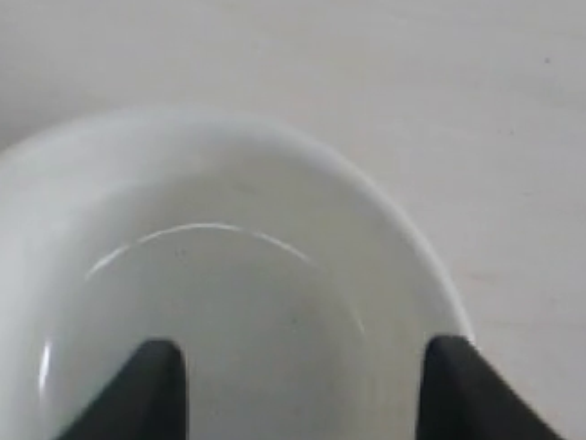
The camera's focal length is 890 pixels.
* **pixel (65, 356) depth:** 23 centimeters.
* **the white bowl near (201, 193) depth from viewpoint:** 20 centimeters.
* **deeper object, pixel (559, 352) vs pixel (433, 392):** Pixel (559, 352).
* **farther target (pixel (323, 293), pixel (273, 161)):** Pixel (323, 293).
